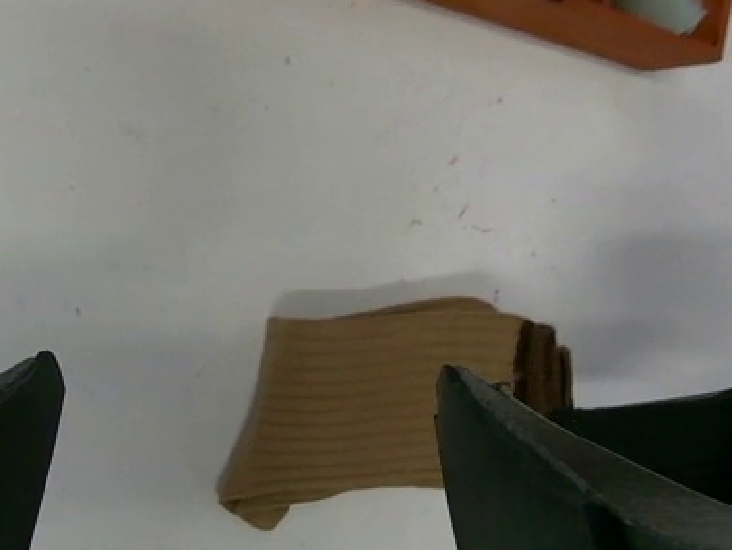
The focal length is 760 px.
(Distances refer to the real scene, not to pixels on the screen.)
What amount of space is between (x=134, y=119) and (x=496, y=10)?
0.18m

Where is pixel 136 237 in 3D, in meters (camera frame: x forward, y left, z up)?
(0.312, 0.097, 0.016)

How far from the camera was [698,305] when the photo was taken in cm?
51.4

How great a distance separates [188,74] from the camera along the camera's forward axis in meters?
0.32

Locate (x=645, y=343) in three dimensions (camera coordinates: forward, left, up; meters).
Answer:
(0.492, -0.172, -0.043)

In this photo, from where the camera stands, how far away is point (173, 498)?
0.34 meters

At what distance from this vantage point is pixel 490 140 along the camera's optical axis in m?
0.41

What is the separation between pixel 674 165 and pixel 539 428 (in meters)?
0.41

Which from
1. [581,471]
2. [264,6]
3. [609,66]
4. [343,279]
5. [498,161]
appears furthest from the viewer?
[609,66]

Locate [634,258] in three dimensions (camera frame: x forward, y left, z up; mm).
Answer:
(476, -159, 10)

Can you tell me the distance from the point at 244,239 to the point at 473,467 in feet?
0.76

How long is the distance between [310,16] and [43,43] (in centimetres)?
11.9

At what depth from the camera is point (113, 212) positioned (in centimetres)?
30.5

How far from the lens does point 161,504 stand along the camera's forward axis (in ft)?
1.09

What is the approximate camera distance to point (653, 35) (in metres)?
0.39

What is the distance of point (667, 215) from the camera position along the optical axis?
0.49 m

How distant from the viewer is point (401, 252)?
1.263 ft

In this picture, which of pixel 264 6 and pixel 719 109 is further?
pixel 719 109

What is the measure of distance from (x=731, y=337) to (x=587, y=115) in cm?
20.4

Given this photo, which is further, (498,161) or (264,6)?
(498,161)

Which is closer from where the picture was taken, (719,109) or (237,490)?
(237,490)

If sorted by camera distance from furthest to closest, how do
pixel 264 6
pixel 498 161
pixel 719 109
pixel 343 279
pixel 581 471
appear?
pixel 719 109, pixel 498 161, pixel 343 279, pixel 264 6, pixel 581 471

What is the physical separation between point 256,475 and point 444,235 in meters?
0.15
